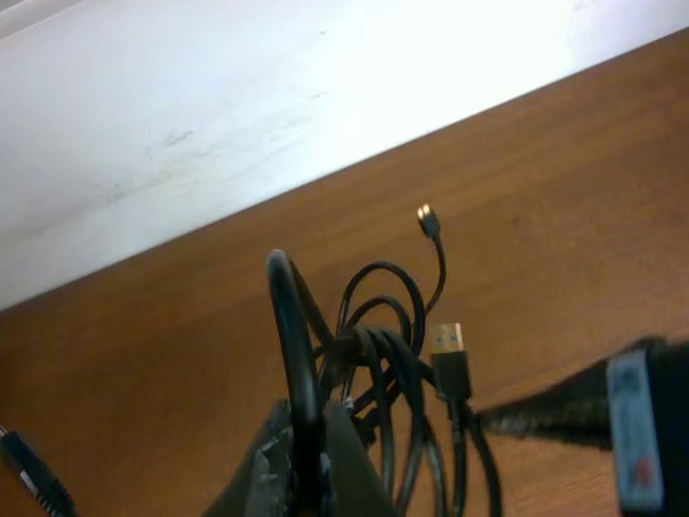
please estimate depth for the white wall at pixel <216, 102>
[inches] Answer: 22 inches
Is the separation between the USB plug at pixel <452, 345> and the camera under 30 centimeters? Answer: yes
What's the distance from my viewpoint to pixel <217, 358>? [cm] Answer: 62 centimeters
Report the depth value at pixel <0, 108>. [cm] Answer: 48 centimeters
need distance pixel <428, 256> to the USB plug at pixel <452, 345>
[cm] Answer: 43 centimeters
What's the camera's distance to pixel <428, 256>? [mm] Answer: 623 millimeters
